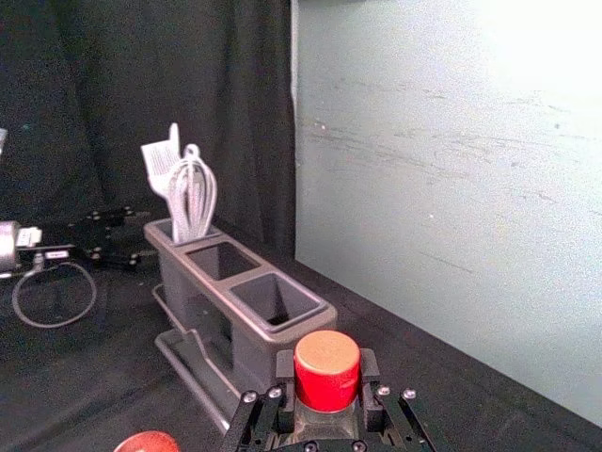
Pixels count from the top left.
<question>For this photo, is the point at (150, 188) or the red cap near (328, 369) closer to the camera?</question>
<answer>The red cap near (328, 369)</answer>
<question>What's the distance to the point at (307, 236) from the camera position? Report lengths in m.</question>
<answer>1.085 m</answer>
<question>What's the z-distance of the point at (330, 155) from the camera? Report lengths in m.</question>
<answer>0.937 m</answer>
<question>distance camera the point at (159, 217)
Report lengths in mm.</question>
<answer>811 mm</answer>
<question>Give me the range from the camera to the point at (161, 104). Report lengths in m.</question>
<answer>0.844 m</answer>
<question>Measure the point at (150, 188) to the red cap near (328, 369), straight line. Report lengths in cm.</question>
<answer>88.2 cm</answer>
